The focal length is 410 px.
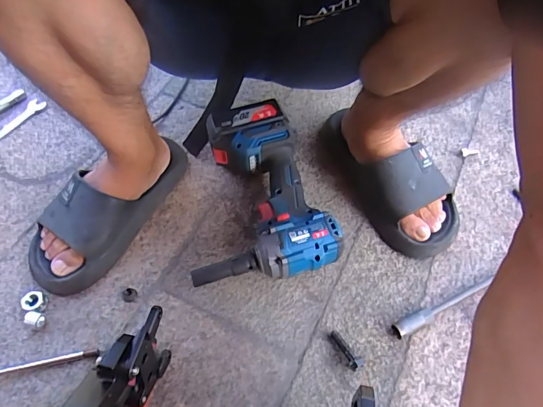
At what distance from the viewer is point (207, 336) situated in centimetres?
47.8

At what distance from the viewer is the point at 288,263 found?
18.61 inches

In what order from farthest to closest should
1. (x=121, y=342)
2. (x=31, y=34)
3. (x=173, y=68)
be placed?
(x=173, y=68) → (x=121, y=342) → (x=31, y=34)

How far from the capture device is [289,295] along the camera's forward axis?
0.507 metres

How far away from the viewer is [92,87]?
1.201 feet

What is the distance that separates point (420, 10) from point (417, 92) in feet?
0.398

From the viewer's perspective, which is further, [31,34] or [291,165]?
[291,165]

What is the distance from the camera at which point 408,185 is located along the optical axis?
20.62 inches

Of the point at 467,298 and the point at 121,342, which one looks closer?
the point at 121,342

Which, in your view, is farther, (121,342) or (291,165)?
(291,165)

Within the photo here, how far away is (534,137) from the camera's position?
21.9 centimetres

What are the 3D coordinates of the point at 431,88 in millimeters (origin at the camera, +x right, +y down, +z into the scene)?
(141, -102, 365)

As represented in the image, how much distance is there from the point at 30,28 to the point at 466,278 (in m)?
0.520

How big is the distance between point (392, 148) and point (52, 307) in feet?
1.546

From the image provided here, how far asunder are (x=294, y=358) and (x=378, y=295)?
0.422 ft

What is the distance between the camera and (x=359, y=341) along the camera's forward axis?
0.474 metres

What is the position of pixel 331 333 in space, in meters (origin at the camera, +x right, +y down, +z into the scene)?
(0.070, 0.152, 0.479)

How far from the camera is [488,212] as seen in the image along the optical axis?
56.6 cm

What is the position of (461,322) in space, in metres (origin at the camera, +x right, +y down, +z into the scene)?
(0.223, 0.140, 0.485)

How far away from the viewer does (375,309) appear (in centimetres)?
49.5

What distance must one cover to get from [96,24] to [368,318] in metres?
0.409

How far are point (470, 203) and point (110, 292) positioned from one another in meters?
0.498

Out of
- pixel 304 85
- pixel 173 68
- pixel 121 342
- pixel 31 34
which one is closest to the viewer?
pixel 31 34
